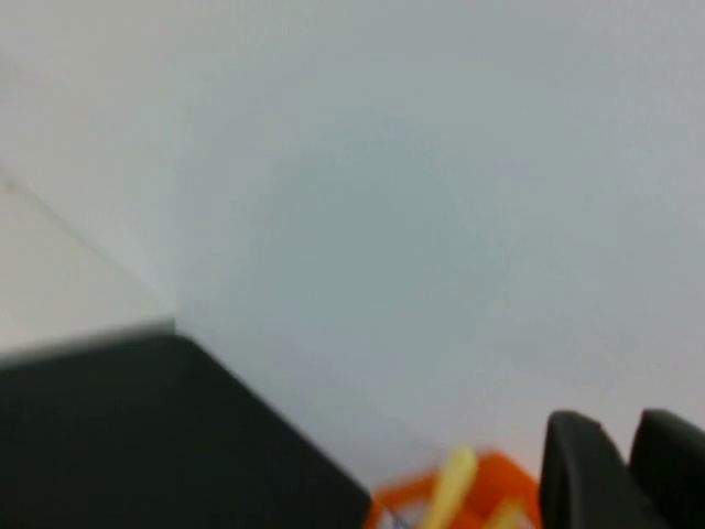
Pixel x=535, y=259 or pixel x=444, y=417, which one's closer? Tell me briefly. Going with pixel x=535, y=259.
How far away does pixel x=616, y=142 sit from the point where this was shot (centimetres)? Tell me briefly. 40.8 cm or so.
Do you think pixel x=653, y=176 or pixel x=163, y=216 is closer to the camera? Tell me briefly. Pixel x=653, y=176 sits closer.
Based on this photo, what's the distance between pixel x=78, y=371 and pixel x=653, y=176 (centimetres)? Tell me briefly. I get 56.0 cm.
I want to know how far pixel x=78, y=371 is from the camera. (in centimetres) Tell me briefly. Pixel x=78, y=371 sits about 68.5 cm away.
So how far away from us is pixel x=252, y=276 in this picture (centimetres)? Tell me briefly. That's 68.5 cm.
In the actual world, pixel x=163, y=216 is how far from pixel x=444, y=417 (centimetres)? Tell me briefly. ~40.6 cm
